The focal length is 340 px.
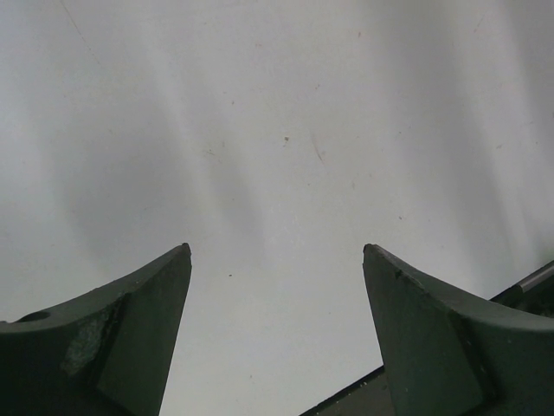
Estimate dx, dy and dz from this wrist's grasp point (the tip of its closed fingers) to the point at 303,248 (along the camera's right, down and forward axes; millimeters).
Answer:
(24, 17, 168)

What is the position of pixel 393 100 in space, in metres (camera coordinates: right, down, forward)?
(0.117, -0.113, 0.348)

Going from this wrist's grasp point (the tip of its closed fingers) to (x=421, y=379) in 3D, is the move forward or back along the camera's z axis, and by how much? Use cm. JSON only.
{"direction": "back", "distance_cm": 6.0}

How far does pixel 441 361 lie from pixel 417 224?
0.30 metres

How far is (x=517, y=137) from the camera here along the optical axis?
0.40 meters

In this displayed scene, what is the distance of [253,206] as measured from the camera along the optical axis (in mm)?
302

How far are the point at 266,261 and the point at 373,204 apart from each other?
124 millimetres

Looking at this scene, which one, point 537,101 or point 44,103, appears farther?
point 537,101

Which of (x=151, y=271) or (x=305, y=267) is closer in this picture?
(x=151, y=271)

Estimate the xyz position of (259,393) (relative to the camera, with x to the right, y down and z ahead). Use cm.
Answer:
(-1.9, 16.5, 30.4)

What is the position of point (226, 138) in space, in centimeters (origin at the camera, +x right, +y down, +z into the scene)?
(-4.7, -6.3, 29.4)

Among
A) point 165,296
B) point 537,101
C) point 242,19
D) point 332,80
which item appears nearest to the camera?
point 165,296

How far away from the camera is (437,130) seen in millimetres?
367

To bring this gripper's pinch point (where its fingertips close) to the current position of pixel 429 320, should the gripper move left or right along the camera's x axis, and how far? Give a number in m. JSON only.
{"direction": "right", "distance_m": 0.040}

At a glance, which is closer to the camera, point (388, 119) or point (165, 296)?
point (165, 296)

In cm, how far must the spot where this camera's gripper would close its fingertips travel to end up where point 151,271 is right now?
5.6

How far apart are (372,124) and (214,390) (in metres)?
0.29

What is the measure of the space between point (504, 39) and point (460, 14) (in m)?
0.07

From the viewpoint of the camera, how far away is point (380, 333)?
0.13 metres

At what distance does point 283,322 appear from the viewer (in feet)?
1.02

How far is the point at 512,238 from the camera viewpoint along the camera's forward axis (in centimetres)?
40.3

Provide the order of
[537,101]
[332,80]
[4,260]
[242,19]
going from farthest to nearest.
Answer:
[537,101] > [332,80] > [242,19] > [4,260]

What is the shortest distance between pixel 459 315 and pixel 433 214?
31.9 centimetres

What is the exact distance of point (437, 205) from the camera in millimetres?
367

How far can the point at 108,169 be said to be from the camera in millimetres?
265

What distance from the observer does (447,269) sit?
371mm

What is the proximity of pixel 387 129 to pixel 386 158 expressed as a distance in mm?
29
